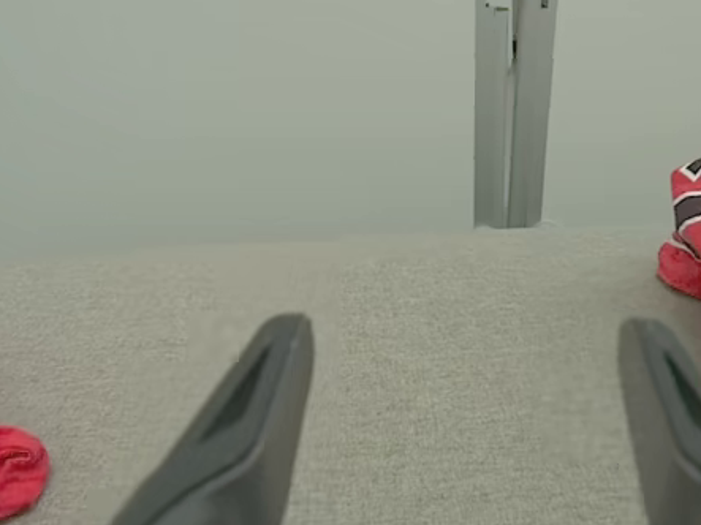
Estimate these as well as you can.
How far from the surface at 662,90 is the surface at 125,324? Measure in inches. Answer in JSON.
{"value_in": 24.0}
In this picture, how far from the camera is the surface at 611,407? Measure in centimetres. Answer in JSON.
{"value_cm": 31.6}
